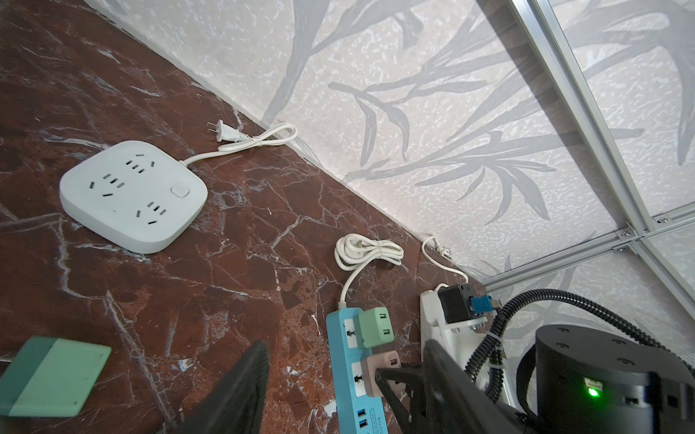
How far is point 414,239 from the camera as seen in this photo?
62.9 cm

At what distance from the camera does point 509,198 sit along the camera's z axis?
0.584 metres

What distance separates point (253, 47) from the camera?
0.403 m

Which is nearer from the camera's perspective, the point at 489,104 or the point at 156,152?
the point at 156,152

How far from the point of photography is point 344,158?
0.537 m

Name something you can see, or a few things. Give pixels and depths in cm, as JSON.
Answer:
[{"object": "square white strip", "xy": [131, 195], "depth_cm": 24.1}]

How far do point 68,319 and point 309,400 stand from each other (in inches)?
9.34

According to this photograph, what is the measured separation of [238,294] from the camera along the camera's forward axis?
29.0cm

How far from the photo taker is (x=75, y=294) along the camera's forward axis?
206 millimetres

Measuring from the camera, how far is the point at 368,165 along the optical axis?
1.789 ft

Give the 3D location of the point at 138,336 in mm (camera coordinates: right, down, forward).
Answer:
(-187, 101, 218)

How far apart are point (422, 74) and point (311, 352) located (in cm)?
43.8

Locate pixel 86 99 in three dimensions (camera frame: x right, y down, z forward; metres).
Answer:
(-0.303, -0.127, 0.283)

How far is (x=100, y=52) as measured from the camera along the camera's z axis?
32.1 cm

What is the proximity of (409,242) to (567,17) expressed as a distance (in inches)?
17.57

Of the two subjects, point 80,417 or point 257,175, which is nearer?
point 80,417

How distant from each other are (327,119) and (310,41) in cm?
12.5

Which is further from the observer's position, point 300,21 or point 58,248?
point 300,21
